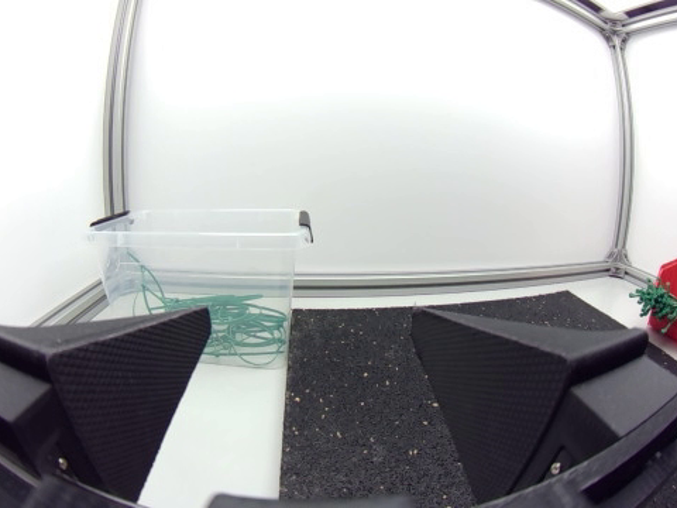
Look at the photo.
Query: farther from camera: pixel column 68, row 237 or pixel column 351, row 212?
Result: pixel column 351, row 212
Query: Determine the distance from pixel column 106, row 270 to pixel column 264, row 123. Answer in mm.
Result: around 393 millimetres
Query: Report the depth value at pixel column 106, row 270. Answer in mm.
Result: around 315 millimetres
Query: distance from camera to pixel column 559, row 230 (mm)?
Result: around 699 millimetres
Query: the depth at pixel column 473, row 185 (mm)?
Result: around 640 millimetres
Query: Depth reading at pixel column 219, row 294 (mm)?
Result: around 341 millimetres
Query: What's the depth of pixel column 264, row 123 in this frame (mm)?
Result: around 560 millimetres
Query: Distance from pixel column 351, row 212 to pixel column 219, row 294 (mm)?
Result: around 351 millimetres
